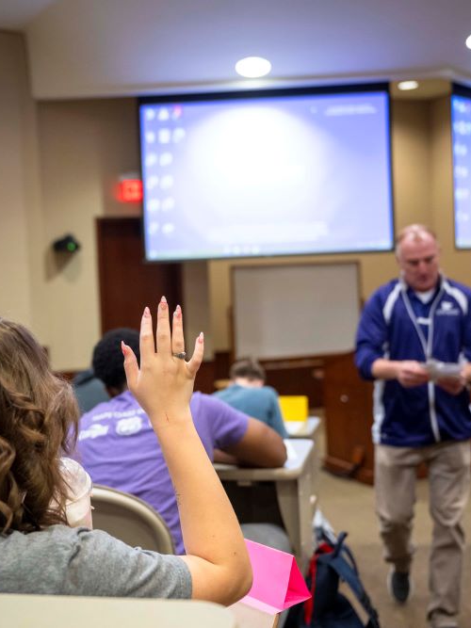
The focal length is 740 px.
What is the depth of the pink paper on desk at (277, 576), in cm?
117.3
